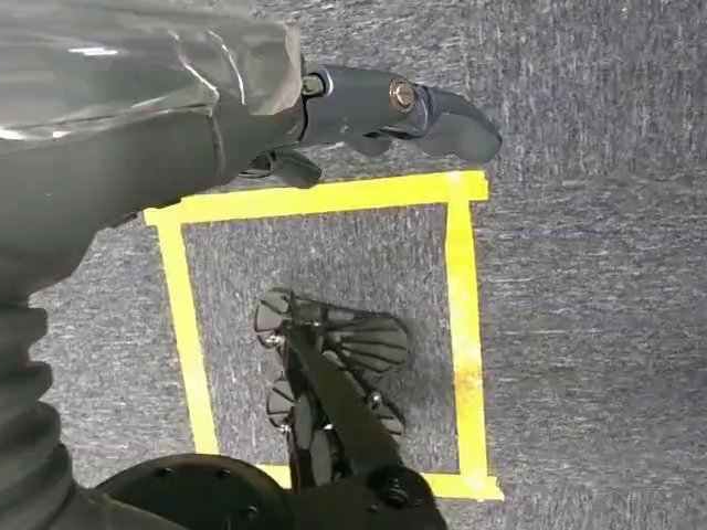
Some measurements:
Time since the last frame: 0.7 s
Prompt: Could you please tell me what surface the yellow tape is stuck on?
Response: On the grey carpet

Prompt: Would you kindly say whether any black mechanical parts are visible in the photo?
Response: Yes, they are

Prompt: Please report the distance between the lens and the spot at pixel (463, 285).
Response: 21.0 in

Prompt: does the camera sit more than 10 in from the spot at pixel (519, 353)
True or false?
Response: True

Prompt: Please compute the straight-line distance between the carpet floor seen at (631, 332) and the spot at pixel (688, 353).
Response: 2.7 in

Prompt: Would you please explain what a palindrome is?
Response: A palindrome is a word or phrase that reads the same forwards and backwards.

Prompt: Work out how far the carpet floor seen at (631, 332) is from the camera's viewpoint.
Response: 20.0 in

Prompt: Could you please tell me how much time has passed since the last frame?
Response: 0.7 s

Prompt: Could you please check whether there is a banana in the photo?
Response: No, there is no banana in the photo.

